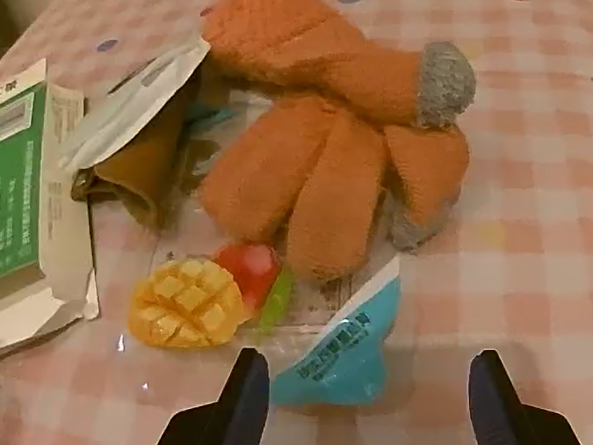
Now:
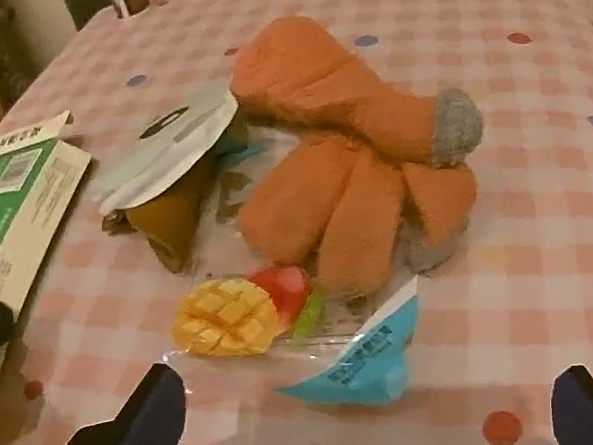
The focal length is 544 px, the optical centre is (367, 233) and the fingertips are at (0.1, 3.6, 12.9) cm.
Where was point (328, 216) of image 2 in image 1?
[298, 188]
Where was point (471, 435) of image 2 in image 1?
[462, 438]
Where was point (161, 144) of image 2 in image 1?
[121, 98]
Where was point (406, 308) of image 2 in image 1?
[386, 292]
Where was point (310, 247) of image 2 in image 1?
[278, 223]
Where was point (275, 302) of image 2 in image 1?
[240, 286]
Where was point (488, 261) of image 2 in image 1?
[482, 237]
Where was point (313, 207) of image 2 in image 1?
[282, 177]
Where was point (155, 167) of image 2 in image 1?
[114, 124]
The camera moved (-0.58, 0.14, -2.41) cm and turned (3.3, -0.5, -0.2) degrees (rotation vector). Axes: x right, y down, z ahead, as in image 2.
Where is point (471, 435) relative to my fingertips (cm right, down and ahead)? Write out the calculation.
Same point in image 1: (462, 438)
Lens distortion: large, but it has little effect on this depth
Without the rotation = (462, 438) rotated by (-3.3, 0.5, 0.2) degrees = (468, 475)
Shift in y = 475 - 435 = 40 px
Pixels from centre = 475 - 233 = 242 px
Depth = (focal length * move down - pixels from centre * move ahead) / shift = (544 * 0.14 - 242 * (-2.41)) / 40 = (76.16 - (-583.22)) / 40 = 659.38 / 40 = 16.5 cm
Right of the camera ~ 3.4 cm
Down from the camera ~ 6.5 cm
From the fingertips = (right, down, depth) - fingertips = (3.4, 6.5, 16.5) - (0.1, 3.6, 12.9) = (3.3, 2.9, 3.6) cm
Between the fingers? no
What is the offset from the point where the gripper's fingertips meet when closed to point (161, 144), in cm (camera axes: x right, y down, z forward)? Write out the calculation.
Same point in image 1: (121, 98)
Lens distortion: too large to triangulate
Depth by eye ~ 22.9 cm
Right of the camera ~ -9.2 cm
Down from the camera ~ -4.0 cm
From the fingertips = (right, down, depth) - fingertips = (-9.2, -4.0, 22.9) - (0.1, 3.6, 12.9) = (-9.3, -7.6, 10.0) cm
Between the fingers? no
